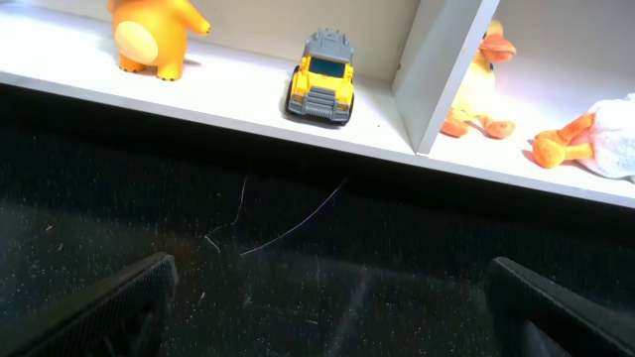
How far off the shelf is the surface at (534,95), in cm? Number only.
3.1
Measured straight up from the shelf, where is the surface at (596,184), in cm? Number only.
0.0
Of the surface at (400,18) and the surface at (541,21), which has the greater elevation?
surface at (541,21)
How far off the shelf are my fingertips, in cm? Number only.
6.1
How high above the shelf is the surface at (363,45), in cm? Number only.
3.6
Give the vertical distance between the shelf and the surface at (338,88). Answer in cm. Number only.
4.2
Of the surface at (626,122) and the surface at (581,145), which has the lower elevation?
surface at (581,145)
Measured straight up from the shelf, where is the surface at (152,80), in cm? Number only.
0.0
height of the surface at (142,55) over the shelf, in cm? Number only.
2.5
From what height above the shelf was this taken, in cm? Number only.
14.7
